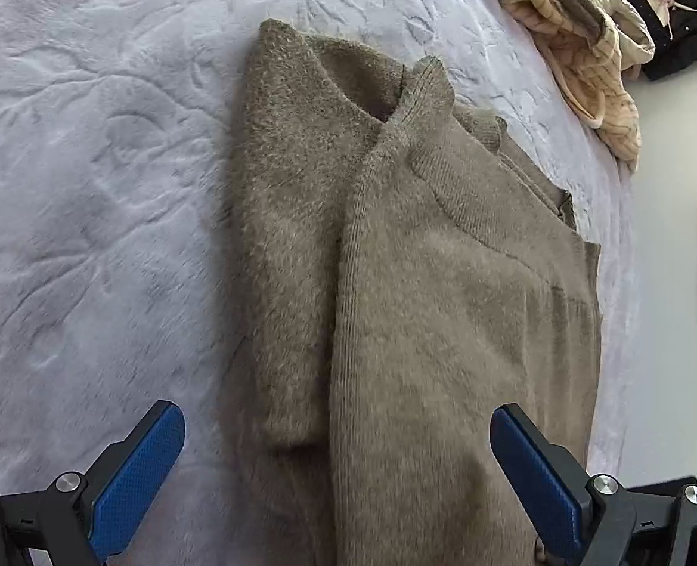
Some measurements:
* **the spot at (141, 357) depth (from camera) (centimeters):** 10.1
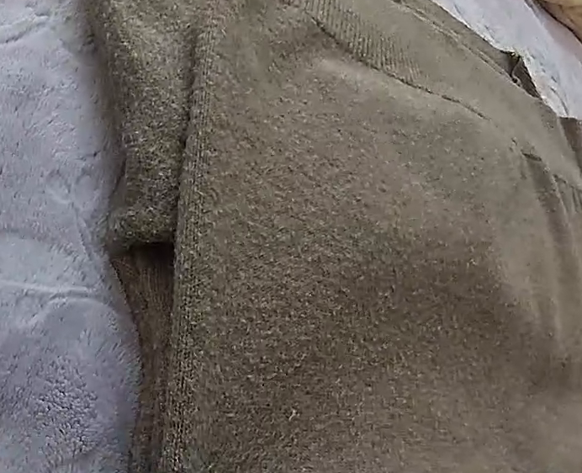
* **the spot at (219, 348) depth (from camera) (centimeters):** 12.3
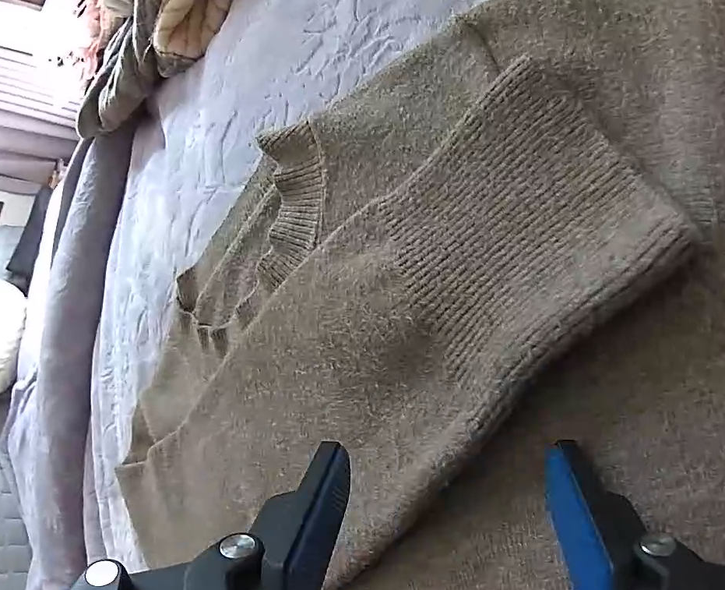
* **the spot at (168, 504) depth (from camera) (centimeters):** 29.7
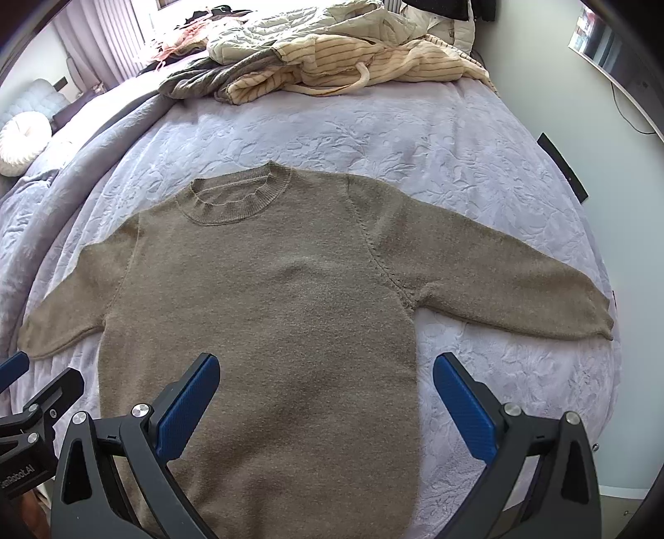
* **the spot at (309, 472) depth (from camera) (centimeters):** 19.5
